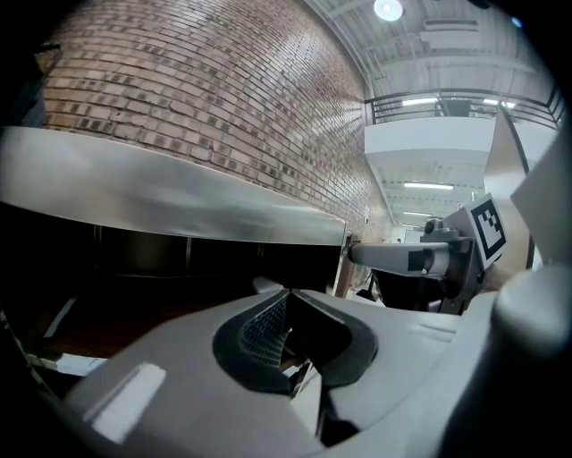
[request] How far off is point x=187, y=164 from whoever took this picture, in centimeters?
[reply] It's roughly 11.5 cm from the lens.
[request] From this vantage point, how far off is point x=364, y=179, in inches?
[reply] That's 79.8 in.
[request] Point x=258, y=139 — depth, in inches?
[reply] Approximately 27.5 in.
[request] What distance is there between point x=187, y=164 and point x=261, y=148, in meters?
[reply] They're about 0.720 m apart.
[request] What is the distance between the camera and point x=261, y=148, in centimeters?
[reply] It's roughly 72.0 cm from the lens.
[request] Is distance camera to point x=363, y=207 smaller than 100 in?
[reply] yep
